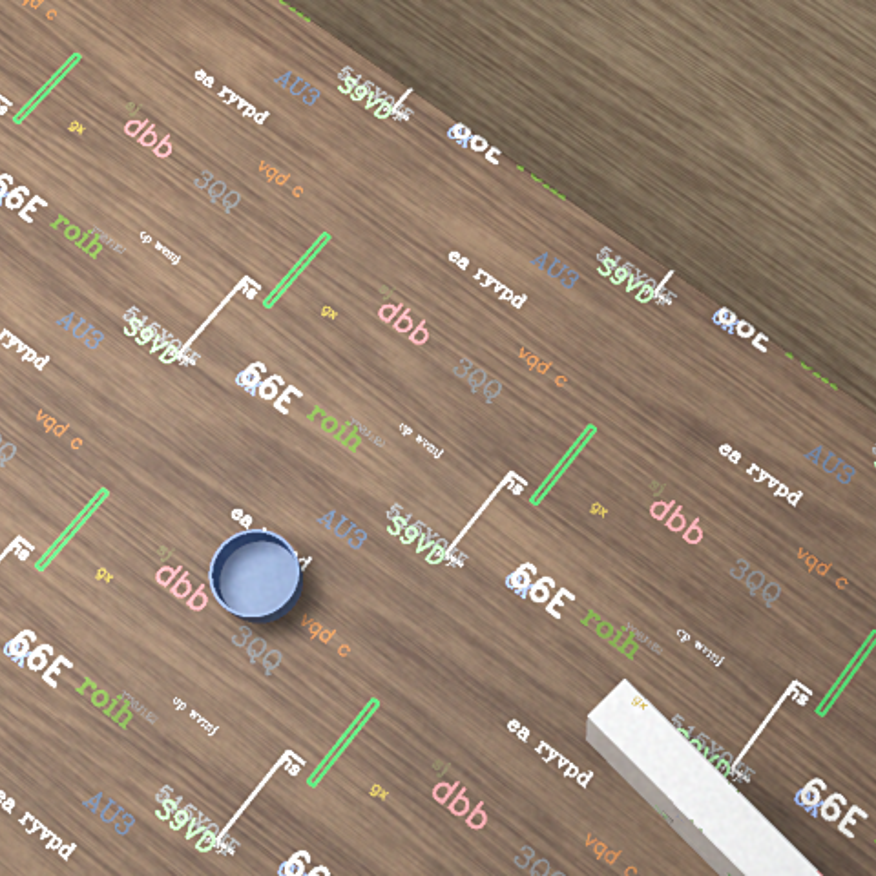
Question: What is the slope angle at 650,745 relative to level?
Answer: 0°.

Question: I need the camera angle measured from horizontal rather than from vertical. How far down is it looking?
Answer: 72°.

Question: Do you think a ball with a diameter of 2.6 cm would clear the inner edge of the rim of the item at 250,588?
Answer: Yes.

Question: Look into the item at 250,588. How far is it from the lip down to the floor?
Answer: 1.7 cm.

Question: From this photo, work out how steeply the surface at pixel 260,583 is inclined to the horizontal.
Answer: 0°.

